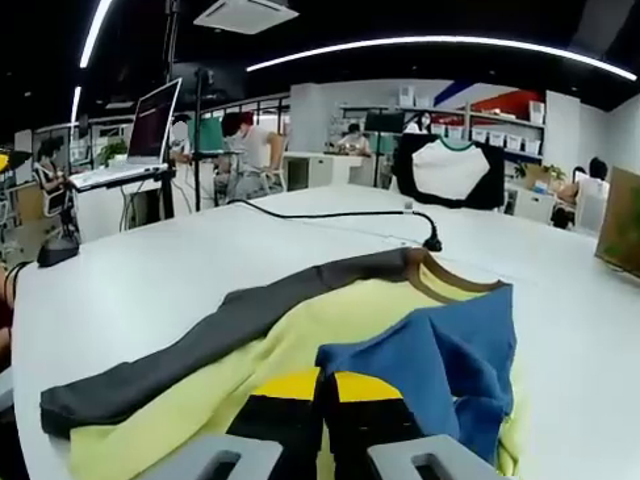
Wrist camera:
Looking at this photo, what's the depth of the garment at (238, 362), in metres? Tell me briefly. About 0.198 m.
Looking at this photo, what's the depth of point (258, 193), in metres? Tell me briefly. About 2.370 m.
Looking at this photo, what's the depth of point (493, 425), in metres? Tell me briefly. About 0.111 m.
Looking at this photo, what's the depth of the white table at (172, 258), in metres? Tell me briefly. About 0.390 m.
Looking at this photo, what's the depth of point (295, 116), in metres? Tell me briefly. About 6.477 m.
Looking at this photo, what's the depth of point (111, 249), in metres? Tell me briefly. About 0.407 m.
